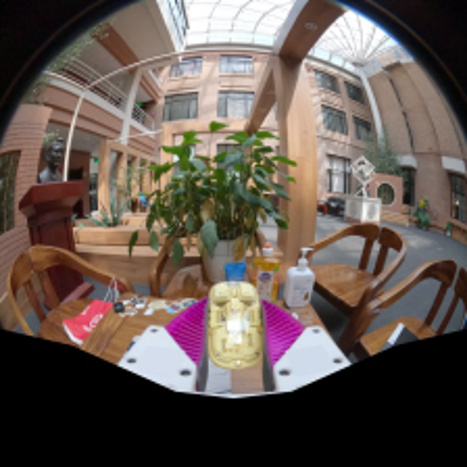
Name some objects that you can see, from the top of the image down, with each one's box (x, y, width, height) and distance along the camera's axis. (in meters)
1. white cube sculpture: [344, 156, 38, 69]; 4.683 m
2. wooden chair: [306, 223, 101, 94]; 0.887 m
3. orange bottle: [252, 242, 29, 60]; 0.502 m
4. white pump bottle: [284, 248, 31, 58]; 0.516 m

